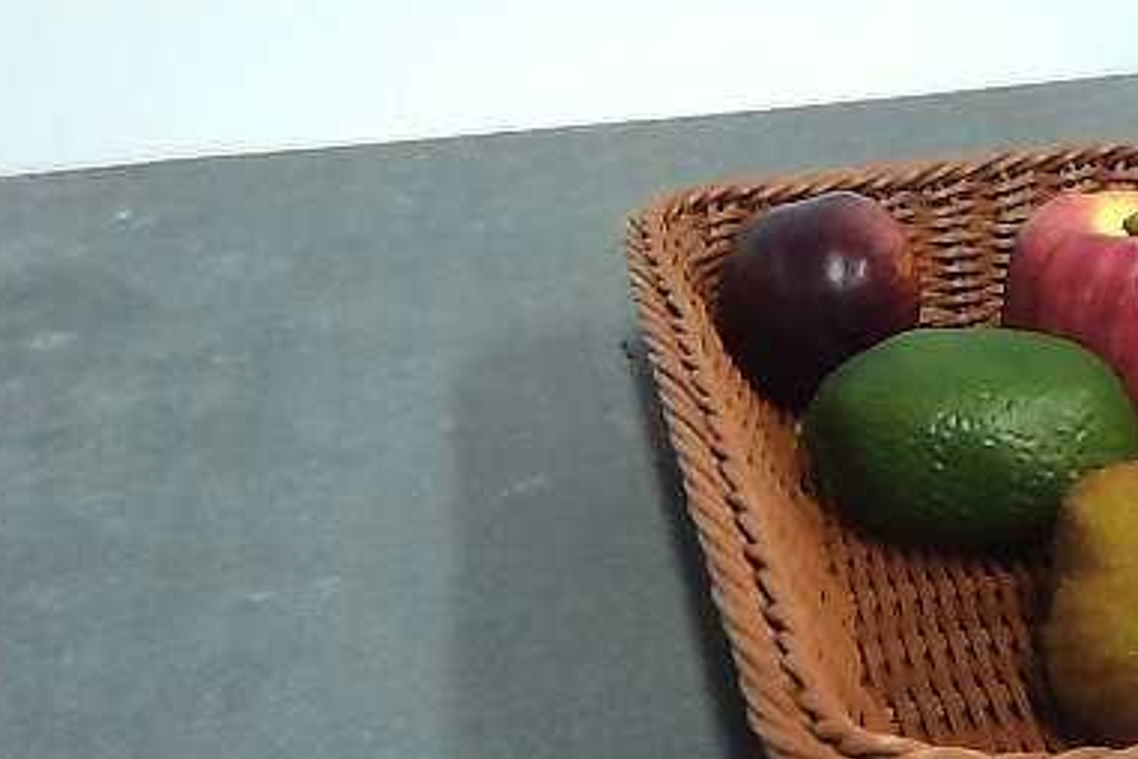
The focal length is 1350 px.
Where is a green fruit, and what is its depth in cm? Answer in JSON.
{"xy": [951, 434], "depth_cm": 31.8}
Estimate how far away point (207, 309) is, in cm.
52.2
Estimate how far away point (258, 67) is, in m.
0.657
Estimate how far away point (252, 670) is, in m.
0.336
